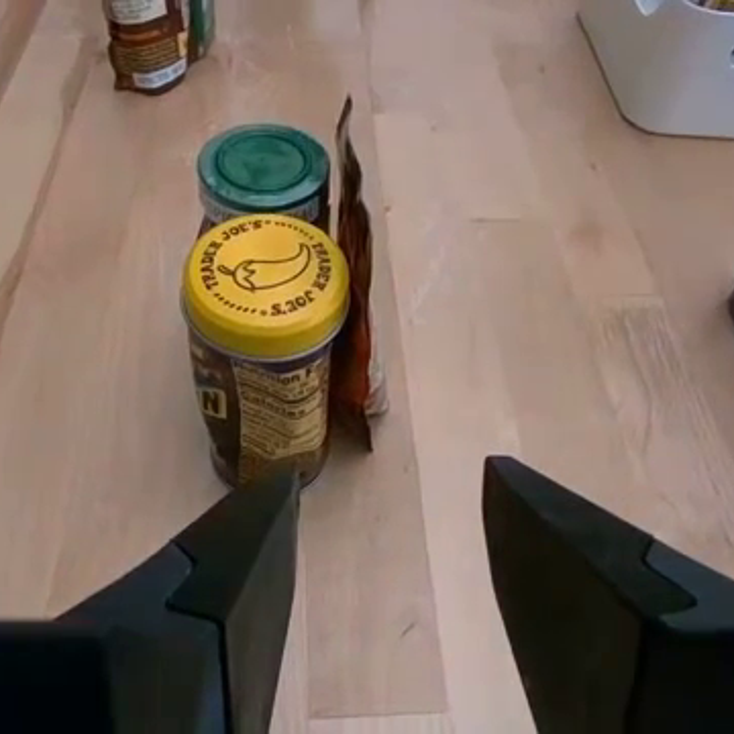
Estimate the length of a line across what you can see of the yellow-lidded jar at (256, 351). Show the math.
Real size ≈ 4.3 cm
Endpoints: (190, 351), (331, 351)
Size in the image = 331 - 190 = 141 px
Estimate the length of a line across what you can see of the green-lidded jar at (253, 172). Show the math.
Real size ≈ 4.4 cm
Endpoints: (196, 169), (328, 178)
Size in the image = sqrt((328 - 196)^2 + (178 - 169)^2) = 132 px
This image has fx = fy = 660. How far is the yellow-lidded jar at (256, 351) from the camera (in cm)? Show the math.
Distance from the camera = focal length * real size / size in the image = 660 * 4.3 / 141 = 20.1 cm
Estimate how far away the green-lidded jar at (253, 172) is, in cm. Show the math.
Distance from the camera = focal length * real size / size in the image = 660 * 4.4 / 132 = 22.0 cm
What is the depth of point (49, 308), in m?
0.314
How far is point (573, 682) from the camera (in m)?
0.076
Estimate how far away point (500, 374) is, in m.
0.307
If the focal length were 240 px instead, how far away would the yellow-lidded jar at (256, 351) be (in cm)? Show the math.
Distance from the camera = focal length * real size / size in the image = 240 * 4.3 / 141 = 7.3 cm
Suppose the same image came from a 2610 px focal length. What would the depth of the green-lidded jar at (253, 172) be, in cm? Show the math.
Distance from the camera = focal length * real size / size in the image = 2610 * 4.4 / 132 = 87.0 cm
